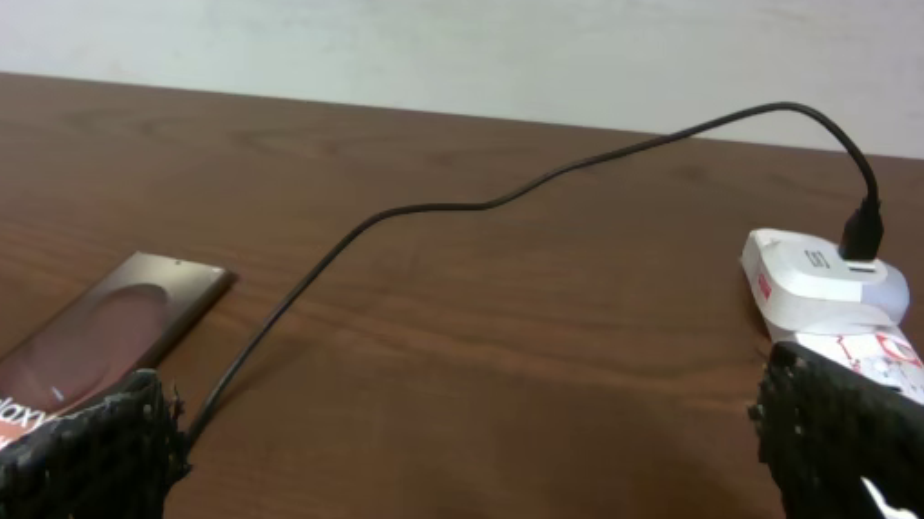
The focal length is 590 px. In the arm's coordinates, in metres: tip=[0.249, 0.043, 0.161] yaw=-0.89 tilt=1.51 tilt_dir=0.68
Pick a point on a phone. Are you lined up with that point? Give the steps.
Phone: at (108, 338)
Spot straight below the gripper: below the image
Gap right in the image ≈ -0.193 m
Gap up in the image ≈ 0.188 m
Image right, in the arm's axes = (cos(yaw), sin(yaw)) = (cos(-0.89), sin(-0.89)) = (0.629, -0.777)
Image up, in the arm's axes = (-sin(yaw), cos(yaw)) = (0.777, 0.629)
Move = gap right × image right + gap up × image up = -0.193 × (0.629, -0.777) + 0.188 × (0.777, 0.629) = (0.025, 0.268) m
Target = tip + move = (0.249, 0.043) + (0.025, 0.268) = (0.274, 0.311) m
Length of the move = √(0.025² + 0.268²) = 0.269 m
Lined up (within 0.02 m)? 0.269 ≥ 0.02, so no
